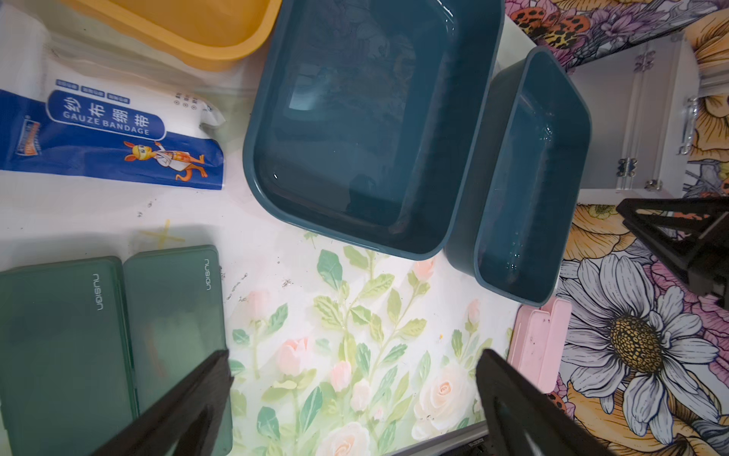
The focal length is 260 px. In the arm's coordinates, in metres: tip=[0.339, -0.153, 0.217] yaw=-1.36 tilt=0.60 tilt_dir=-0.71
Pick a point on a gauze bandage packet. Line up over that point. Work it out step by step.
Gauze bandage packet: pixel (99, 130)
Going straight down, the gripper lands at: (266, 250)
Error right in the picture ≈ -0.115 m
Error up in the picture ≈ 0.101 m
Picture right, in the arm's axes = (cos(yaw), sin(yaw)) = (cos(-1.36), sin(-1.36)) = (0.209, -0.978)
Picture up, in the arm's axes = (-sin(yaw), cos(yaw)) = (0.978, 0.209)
Move = error right * picture right + error up * picture up = -0.115 * (0.209, -0.978) + 0.101 * (0.978, 0.209) = (0.075, 0.134) m
Goal = tip + move = (0.339, -0.153) + (0.075, 0.134) = (0.414, -0.019) m
Length of the move = sqrt(0.075^2 + 0.134^2) = 0.154 m
Lined up before moving (within 0.02 m)? 0.154 >= 0.02, so no
